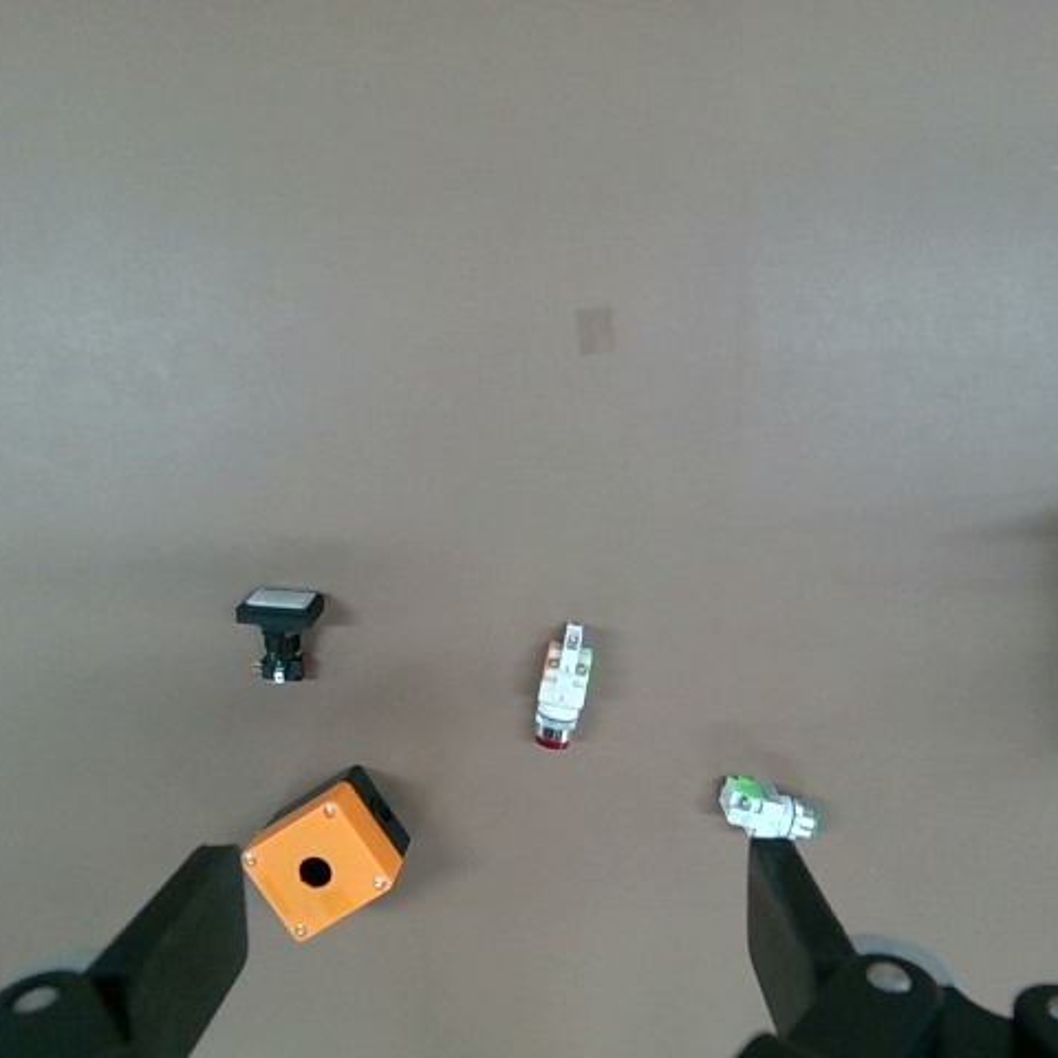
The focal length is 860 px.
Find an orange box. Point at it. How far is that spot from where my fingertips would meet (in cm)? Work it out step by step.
Where the fingertips would meet: at (502, 861), depth ~ 16.4 cm
Orange box: at (325, 858), depth ~ 55.1 cm
Ahead = object depth - fingertip depth = 55.1 - 16.4 = 38.7 cm
Right of the fingertips ~ -13.9 cm
Down from the fingertips ~ 14.5 cm
Distance = sqrt(ahead**2 + right**2 + down**2) = sqrt(38.7**2 + (-13.9)**2 + 14.5**2) = 43.6 cm
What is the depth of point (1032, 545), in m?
0.573
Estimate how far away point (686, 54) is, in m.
0.540
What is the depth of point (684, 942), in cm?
61.9
